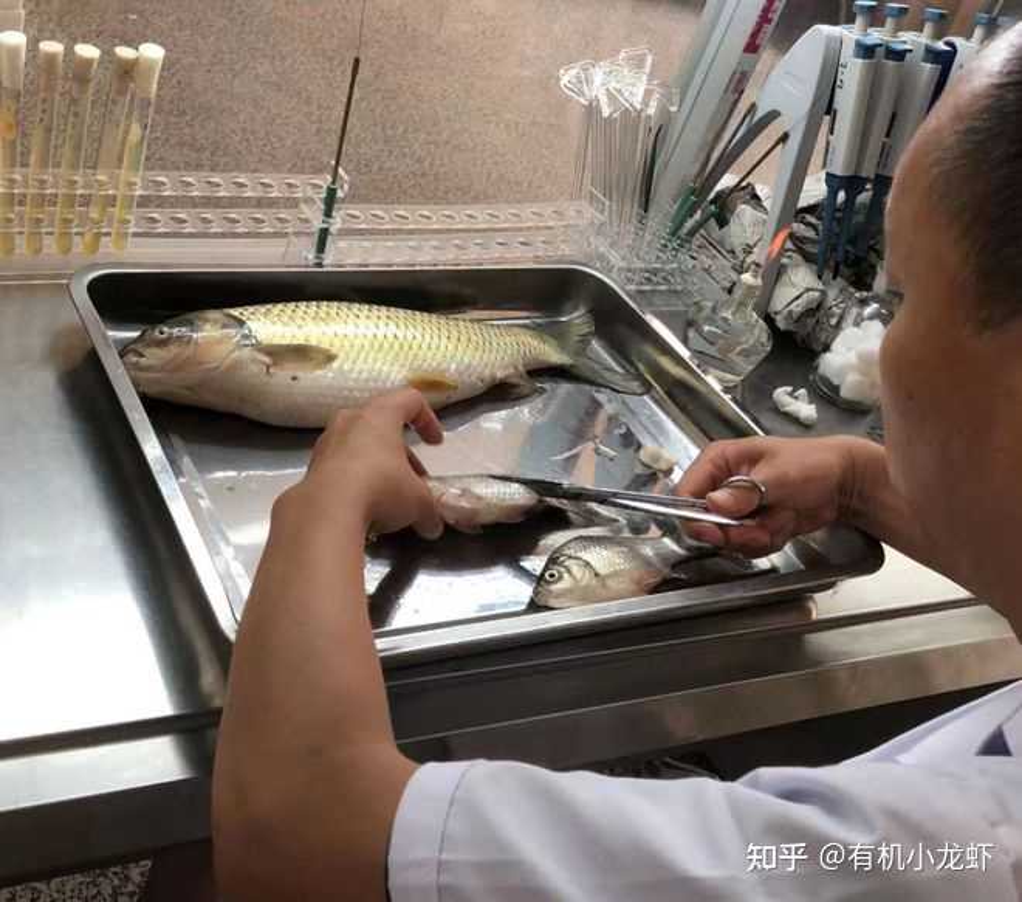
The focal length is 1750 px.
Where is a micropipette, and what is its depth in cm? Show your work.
Pixel: (847, 137)
Edges: (819, 276), (863, 3)
Span in the image = √((863 − 819)² + (276 − 3)²) = 277 px
True span ≈ 21.0 cm
Distance = focal length × true span / span in the image = 1750 × 21.0 / 277 = 132.7 cm
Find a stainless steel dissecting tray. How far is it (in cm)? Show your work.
Pixel: (480, 440)
Edges: (115, 391), (877, 546)
Span in the image = √((877 − 115)² + (546 − 391)²) = 778 px
True span ≈ 49.1 cm
Distance = focal length × true span / span in the image = 1750 × 49.1 / 778 = 110.4 cm
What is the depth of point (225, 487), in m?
1.053
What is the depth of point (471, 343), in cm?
118.4
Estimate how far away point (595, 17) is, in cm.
161.4
